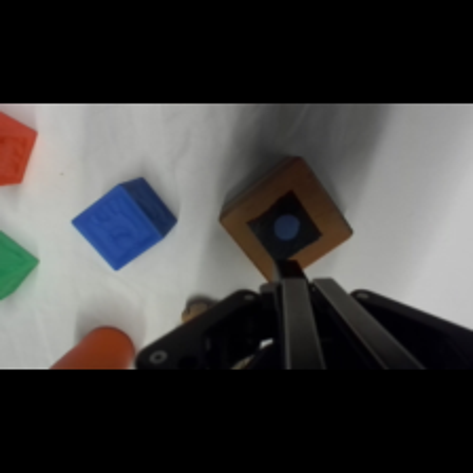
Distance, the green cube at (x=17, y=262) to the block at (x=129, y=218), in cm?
Estimated: 14.5cm.
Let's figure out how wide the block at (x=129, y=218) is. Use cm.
I'd estimate 6.8cm.
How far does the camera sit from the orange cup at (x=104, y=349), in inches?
Roughly 10.5in from the viewpoint.
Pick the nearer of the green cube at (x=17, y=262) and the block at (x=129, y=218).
The block is closest.
